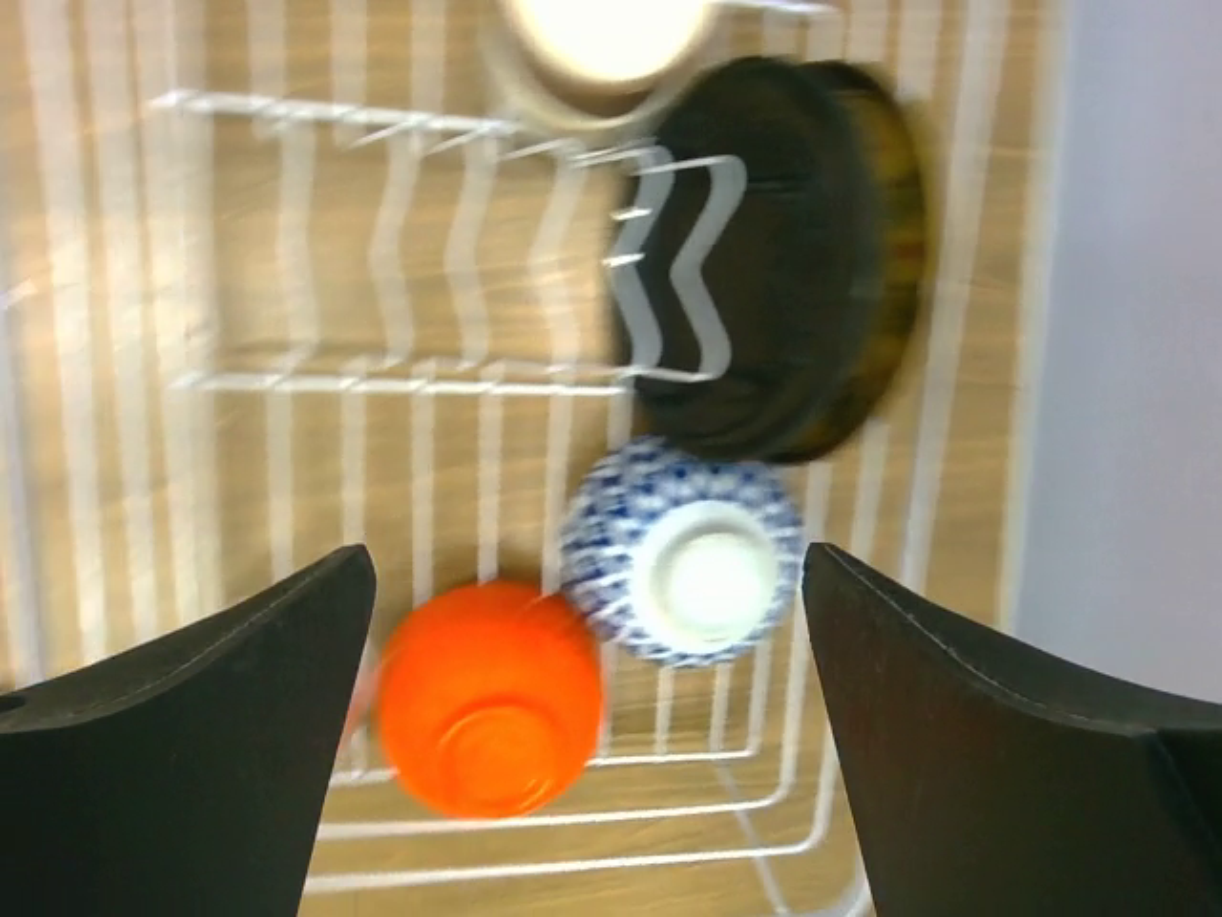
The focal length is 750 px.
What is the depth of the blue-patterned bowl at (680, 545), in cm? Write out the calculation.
Actual span: about 9.1 cm
Opposite edges: (654, 659), (704, 463)
Span in pixels = sqrt((704 - 654)^2 + (659 - 463)^2) = 202 px
Distance = focal length * actual span / span in pixels = 750 * 9.1 / 202 = 33.8 cm
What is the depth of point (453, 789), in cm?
31.6
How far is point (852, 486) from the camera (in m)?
0.399
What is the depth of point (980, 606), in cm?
42.7
